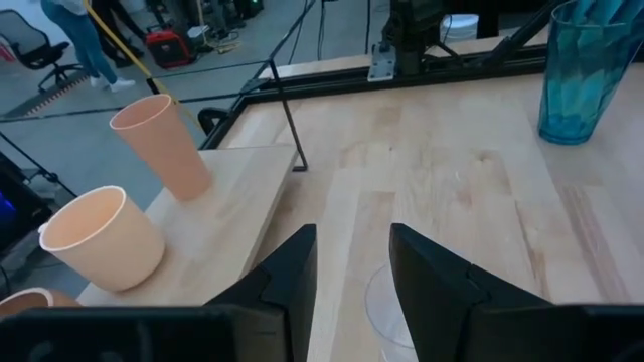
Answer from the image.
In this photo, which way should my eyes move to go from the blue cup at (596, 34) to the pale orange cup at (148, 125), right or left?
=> left
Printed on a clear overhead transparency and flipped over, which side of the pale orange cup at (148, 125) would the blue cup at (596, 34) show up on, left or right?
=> left
